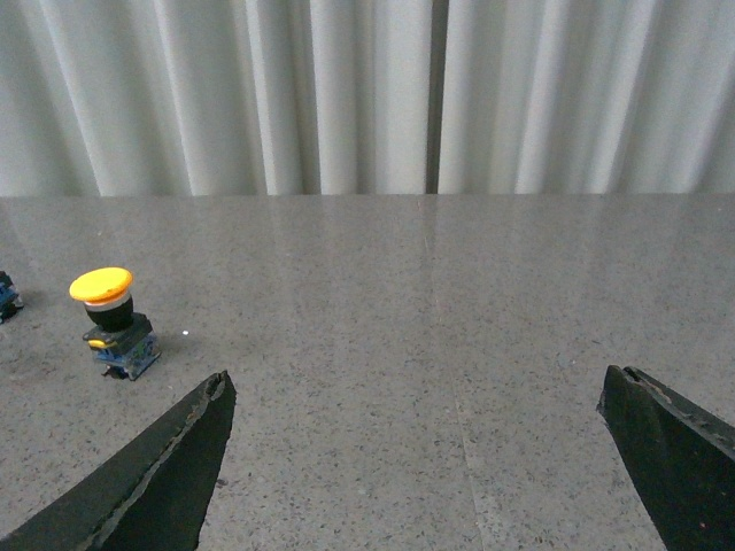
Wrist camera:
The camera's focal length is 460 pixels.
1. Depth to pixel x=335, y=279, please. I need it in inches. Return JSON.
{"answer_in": 18.1}
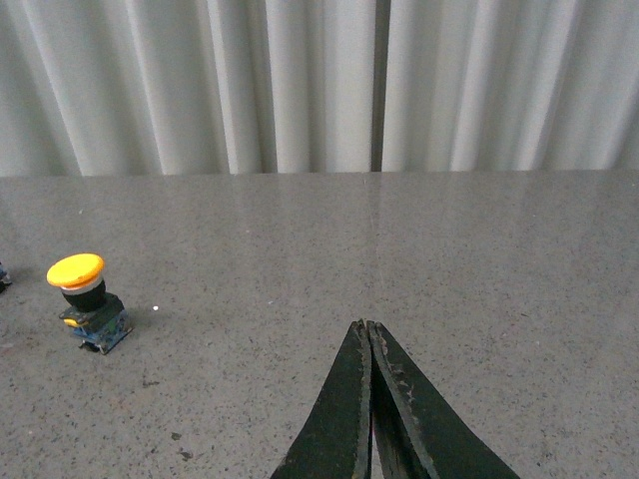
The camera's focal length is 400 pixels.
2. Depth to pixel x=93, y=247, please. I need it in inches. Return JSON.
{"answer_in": 18.4}
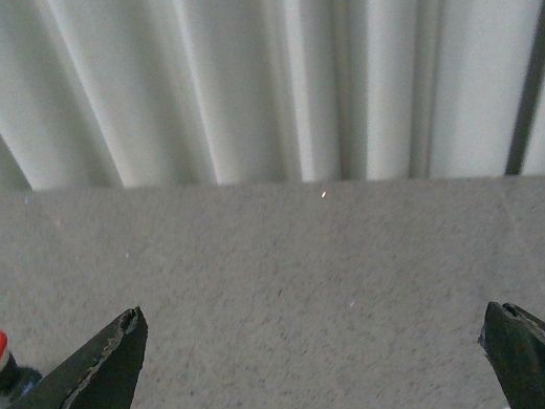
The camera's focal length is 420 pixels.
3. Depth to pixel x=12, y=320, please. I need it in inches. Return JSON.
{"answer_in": 15.8}
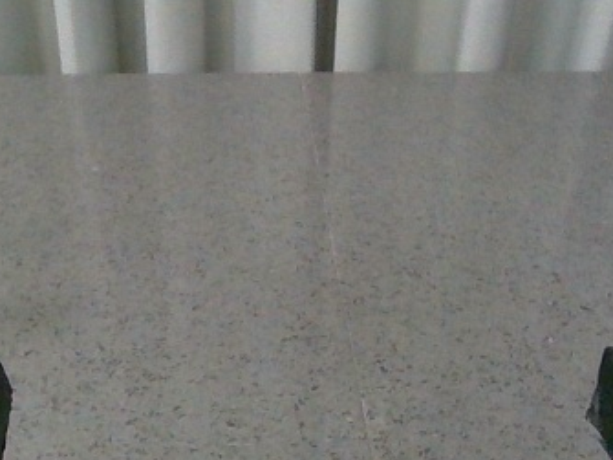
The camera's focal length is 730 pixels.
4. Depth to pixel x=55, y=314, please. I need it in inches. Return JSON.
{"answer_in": 14.0}
